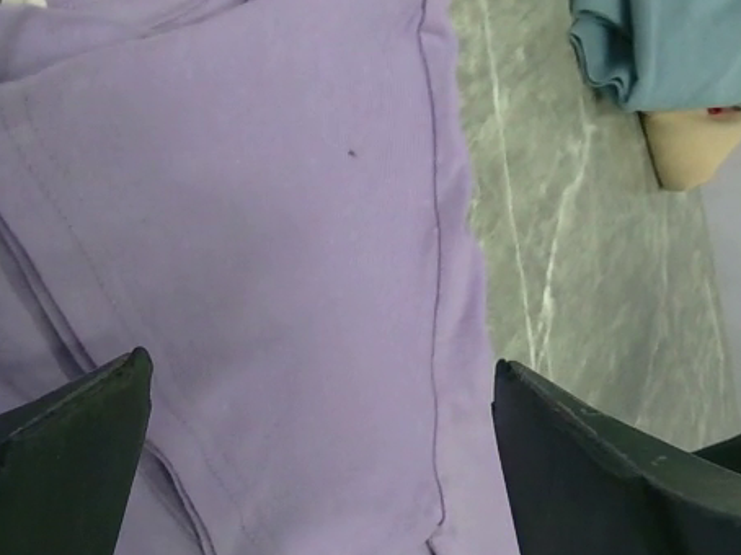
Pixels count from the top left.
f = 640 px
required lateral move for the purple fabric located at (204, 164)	left
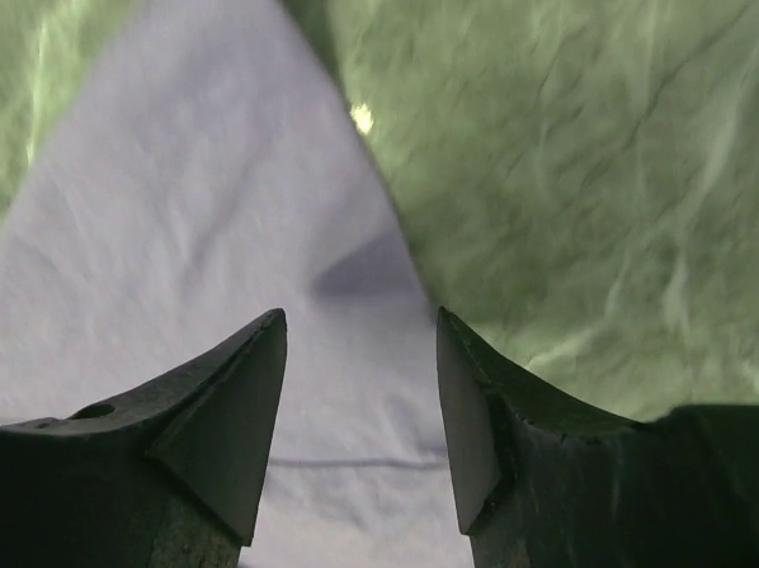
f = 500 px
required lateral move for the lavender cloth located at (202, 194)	left
